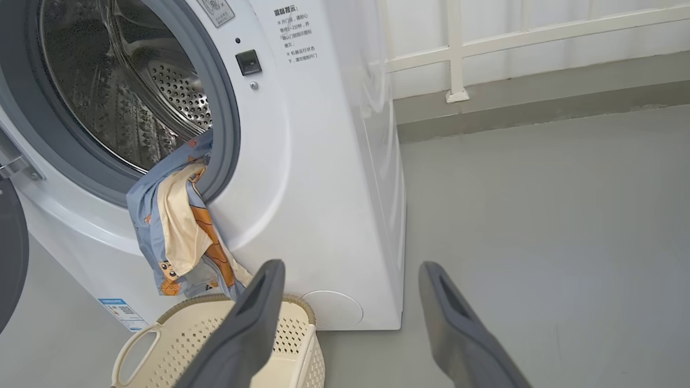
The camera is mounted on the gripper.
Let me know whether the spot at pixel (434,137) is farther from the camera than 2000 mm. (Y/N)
N
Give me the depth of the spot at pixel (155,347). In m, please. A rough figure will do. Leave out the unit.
0.51
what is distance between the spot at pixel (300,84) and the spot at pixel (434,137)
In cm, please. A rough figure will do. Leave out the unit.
78
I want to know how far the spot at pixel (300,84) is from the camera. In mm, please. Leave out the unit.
334
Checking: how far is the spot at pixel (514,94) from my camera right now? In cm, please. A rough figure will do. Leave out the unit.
106
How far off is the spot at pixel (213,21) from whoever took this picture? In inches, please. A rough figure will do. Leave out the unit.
13
